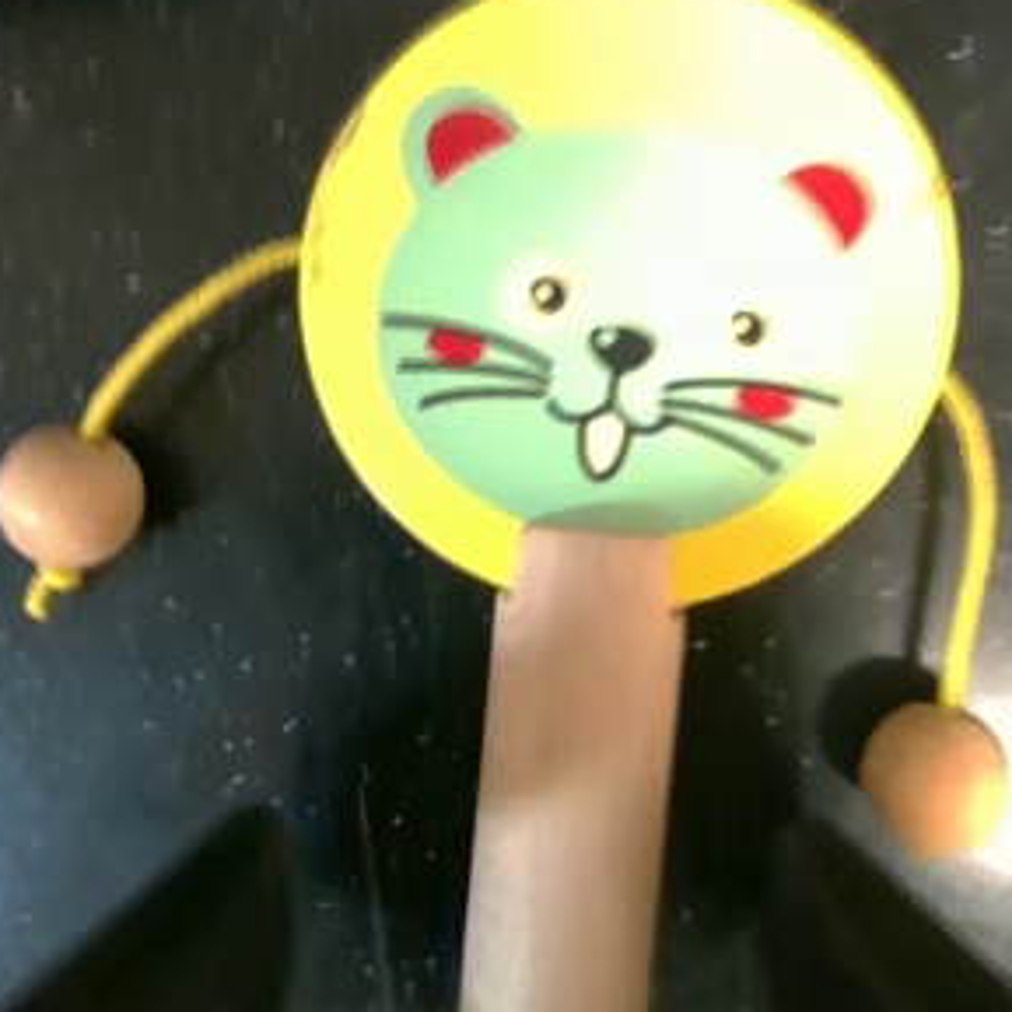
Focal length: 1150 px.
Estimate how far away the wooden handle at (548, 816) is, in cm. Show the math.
Actual size ≈ 1.3 cm
Edges: (478, 810), (663, 827)
Size in the image = √((663 - 478)² + (827 - 810)²) = 186 px
Distance from the camera = focal length · actual size / size in the image = 1150 · 1.3 / 186 = 8.0 cm
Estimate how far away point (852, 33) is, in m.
0.093
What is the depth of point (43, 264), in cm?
10.0
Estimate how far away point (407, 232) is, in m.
0.078
